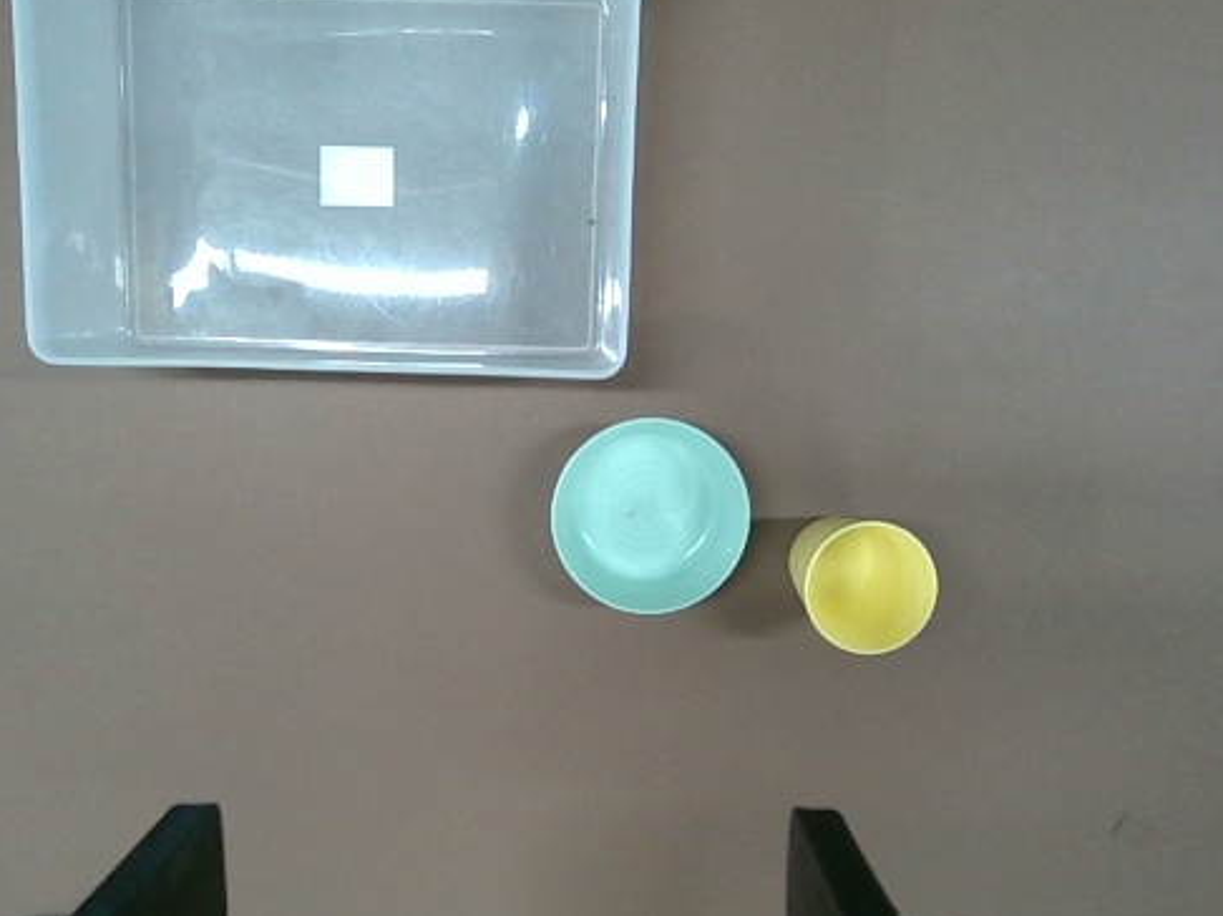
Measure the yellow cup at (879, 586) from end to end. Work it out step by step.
Physical span ~ 8.0 cm
Edges: (796, 586), (937, 586)
Span in pixels = 937 - 796 = 141 px
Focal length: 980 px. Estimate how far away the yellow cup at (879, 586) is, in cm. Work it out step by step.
Distance from the camera = focal length * physical span / span in pixels = 980 * 8.0 / 141 = 55.6 cm
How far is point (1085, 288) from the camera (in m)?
0.611
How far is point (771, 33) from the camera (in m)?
0.589
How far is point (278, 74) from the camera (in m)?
0.589
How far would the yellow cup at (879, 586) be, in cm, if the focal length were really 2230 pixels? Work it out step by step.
Distance from the camera = focal length * physical span / span in pixels = 2230 * 8.0 / 141 = 126.5 cm
